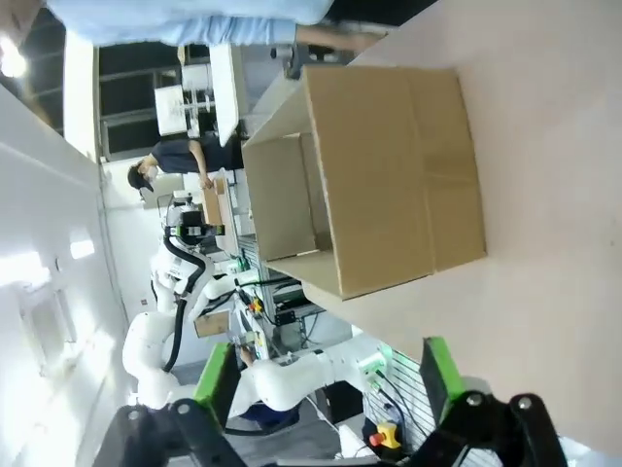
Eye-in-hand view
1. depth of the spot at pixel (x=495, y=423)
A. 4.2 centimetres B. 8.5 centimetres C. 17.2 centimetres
B.
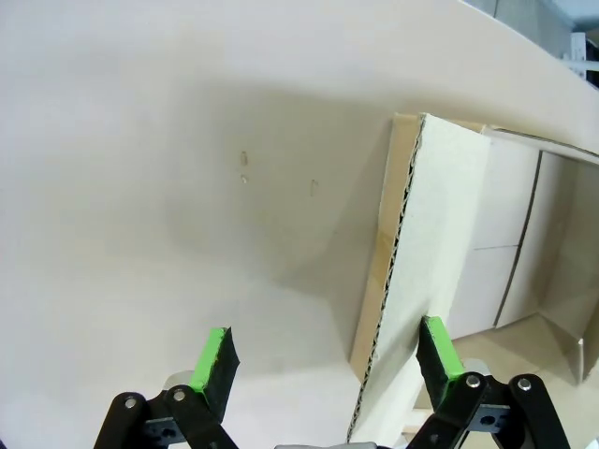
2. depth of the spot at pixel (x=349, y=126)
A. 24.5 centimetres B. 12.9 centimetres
A.
